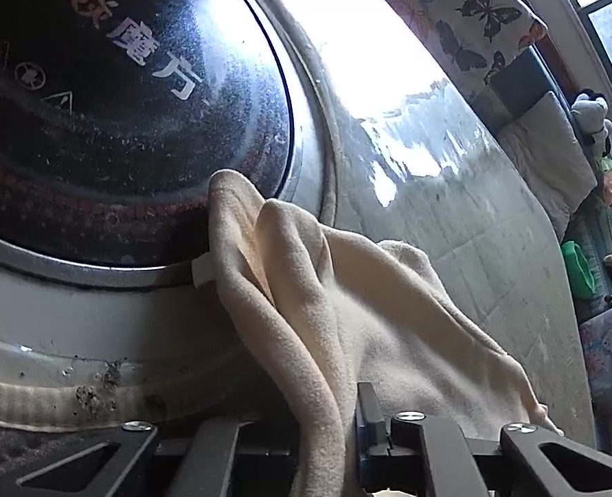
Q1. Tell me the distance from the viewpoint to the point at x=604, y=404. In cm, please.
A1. 176.1cm

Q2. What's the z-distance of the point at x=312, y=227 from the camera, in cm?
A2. 17.8cm

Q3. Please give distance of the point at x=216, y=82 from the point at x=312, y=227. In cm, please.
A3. 9.7cm

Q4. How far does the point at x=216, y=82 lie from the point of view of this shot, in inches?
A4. 9.0in

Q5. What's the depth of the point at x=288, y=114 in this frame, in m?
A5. 0.264m

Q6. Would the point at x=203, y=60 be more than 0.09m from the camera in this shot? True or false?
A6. true

